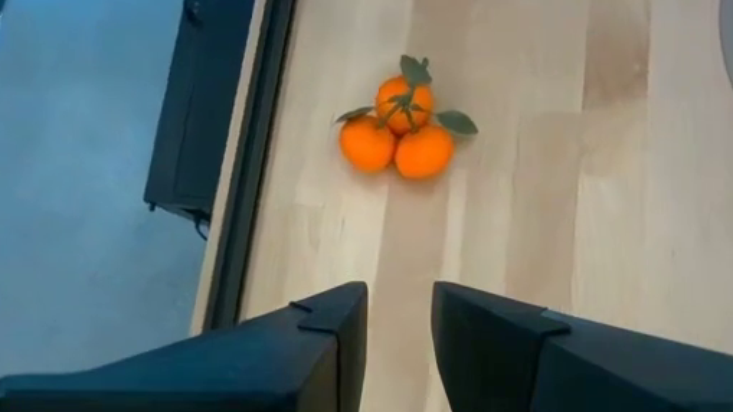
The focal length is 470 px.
Tell me the distance from the viewpoint to the surface at <415, 144>. Roughly is fine.
Roughly 341 millimetres
quick q: the surface at <317, 25> under 170 millimetres from the cam?
No
Give an estimate of the distance between the surface at <655, 186> and the surface at <317, 25>. Roughly is fine.
Roughly 302 millimetres
How long would a straight line from the surface at <316, 167> to the surface at <635, 162> be? Roughly is fine.
Roughly 245 millimetres
Give me the direct distance from the surface at <429, 251> to the surface at <0, 42>. Roughly is fine.
Roughly 1728 millimetres
